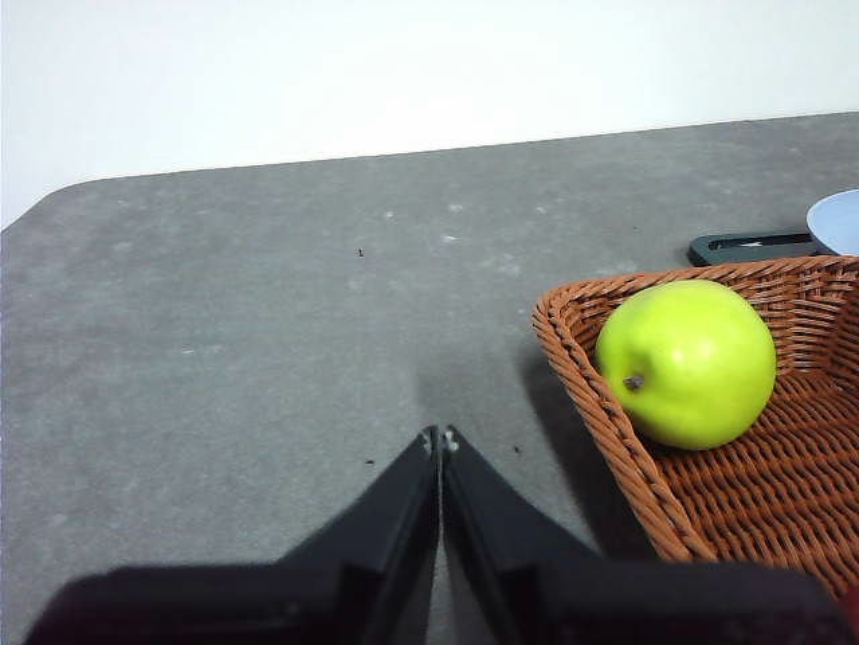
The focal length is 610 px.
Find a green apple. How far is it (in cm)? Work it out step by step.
Position in the image: (685, 364)
Endpoints: (636, 293), (746, 430)
Apparent size = sqrt((746 - 636)^2 + (430 - 293)^2) = 176 px
Physical size: about 7.2 cm
Distance = focal length * physical size / apparent size = 610 * 7.2 / 176 = 25.0 cm
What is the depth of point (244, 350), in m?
0.392
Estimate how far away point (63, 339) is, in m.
0.413
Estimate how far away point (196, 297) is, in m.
0.456
